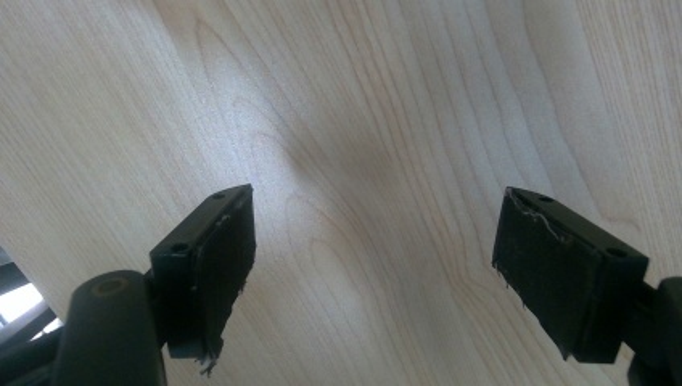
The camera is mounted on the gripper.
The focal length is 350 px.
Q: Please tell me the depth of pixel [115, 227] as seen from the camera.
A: 15.0 centimetres
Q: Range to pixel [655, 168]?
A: 14.5 centimetres
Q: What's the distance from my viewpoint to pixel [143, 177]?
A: 14.5 centimetres
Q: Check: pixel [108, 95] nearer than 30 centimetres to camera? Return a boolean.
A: true
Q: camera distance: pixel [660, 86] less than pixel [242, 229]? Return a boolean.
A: false
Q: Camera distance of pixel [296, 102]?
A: 13.7 centimetres
